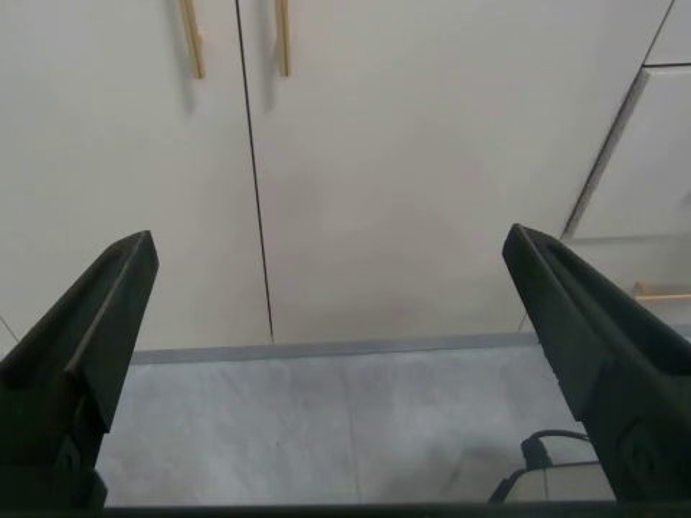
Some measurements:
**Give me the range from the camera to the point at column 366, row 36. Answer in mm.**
444 millimetres.

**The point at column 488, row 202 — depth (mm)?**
601 millimetres.

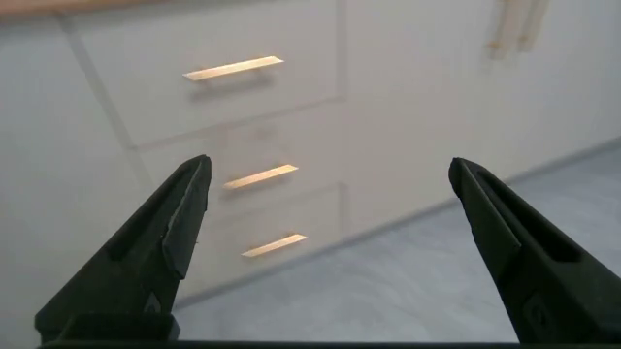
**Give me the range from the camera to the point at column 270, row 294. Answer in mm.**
898 millimetres.

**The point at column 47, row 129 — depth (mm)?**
494 millimetres.

